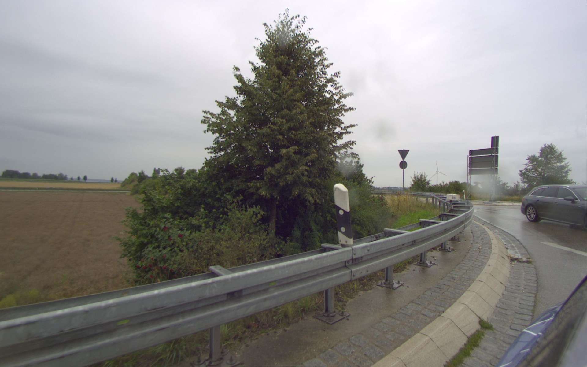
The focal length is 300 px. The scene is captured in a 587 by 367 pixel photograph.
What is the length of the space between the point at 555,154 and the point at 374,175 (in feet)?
109

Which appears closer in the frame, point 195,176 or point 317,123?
point 317,123

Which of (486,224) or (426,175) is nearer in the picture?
(486,224)

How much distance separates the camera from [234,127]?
8.95 metres

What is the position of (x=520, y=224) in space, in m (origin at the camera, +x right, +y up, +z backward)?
(7.84, -1.46, -10.31)

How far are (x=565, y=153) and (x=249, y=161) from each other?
39.9 metres

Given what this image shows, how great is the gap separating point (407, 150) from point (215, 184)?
1705 centimetres

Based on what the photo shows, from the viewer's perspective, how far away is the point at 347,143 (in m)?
9.14

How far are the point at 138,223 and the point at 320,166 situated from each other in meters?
5.53

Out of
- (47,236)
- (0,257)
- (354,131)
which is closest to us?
(354,131)

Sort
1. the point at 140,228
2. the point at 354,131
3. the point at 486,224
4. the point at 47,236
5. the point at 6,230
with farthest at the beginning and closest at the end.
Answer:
the point at 6,230 > the point at 47,236 > the point at 486,224 > the point at 354,131 > the point at 140,228

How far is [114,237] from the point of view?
9.08 m

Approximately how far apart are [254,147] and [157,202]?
3510 mm

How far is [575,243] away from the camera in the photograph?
7.19 metres

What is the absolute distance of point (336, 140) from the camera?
845 centimetres

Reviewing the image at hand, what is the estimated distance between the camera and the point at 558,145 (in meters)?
33.9

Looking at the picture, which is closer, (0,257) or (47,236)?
(0,257)

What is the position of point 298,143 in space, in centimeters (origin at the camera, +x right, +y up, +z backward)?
(24, 96, -827)

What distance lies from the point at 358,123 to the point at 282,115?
8.19 ft

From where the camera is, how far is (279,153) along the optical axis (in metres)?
8.13

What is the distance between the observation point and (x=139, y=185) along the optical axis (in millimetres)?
9385

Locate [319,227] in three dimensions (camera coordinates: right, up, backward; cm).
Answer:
(100, -155, -1023)

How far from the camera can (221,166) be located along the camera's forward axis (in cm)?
919
